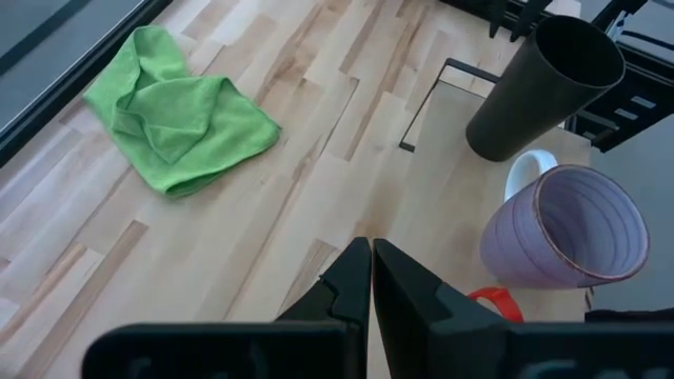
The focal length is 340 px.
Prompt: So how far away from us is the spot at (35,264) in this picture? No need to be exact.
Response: 0.40m

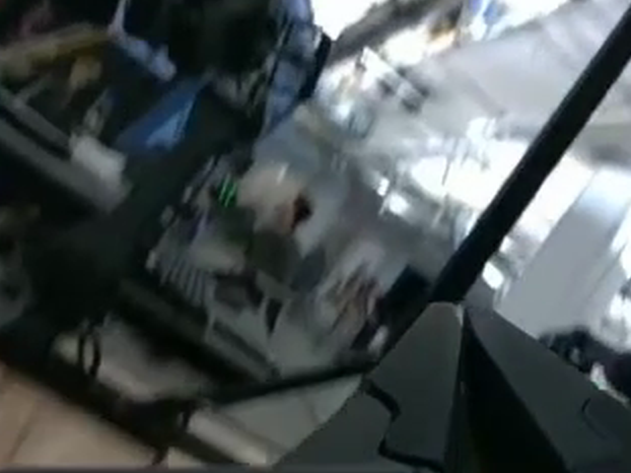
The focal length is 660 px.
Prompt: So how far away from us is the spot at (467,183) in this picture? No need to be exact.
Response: 4.60m

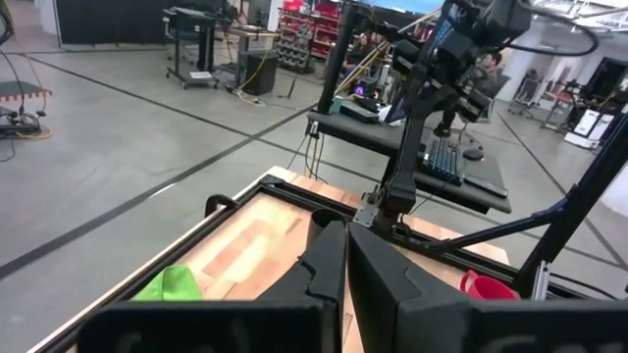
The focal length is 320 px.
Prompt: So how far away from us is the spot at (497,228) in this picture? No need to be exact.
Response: 0.77m

